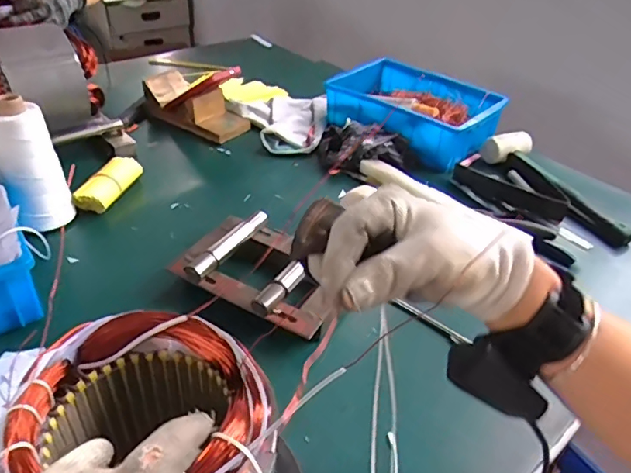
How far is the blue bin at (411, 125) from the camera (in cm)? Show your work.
Edge pixels: (324, 83), (488, 138)
Actual size ≈ 32.6 cm
Size in the image = √((488 − 324)² + (138 − 83)²) = 173 px
Focal length ≈ 500 px
Depth = focal length × actual size ÷ size in the image = 500 × 32.6 ÷ 173 = 94.2 cm
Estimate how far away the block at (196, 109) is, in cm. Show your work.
Edge pixels: (142, 81), (250, 128)
Actual size ≈ 22.3 cm
Size in the image = √((250 − 142)² + (128 − 81)²) = 118 px
Depth = focal length × actual size ÷ size in the image = 500 × 22.3 ÷ 118 = 94.5 cm
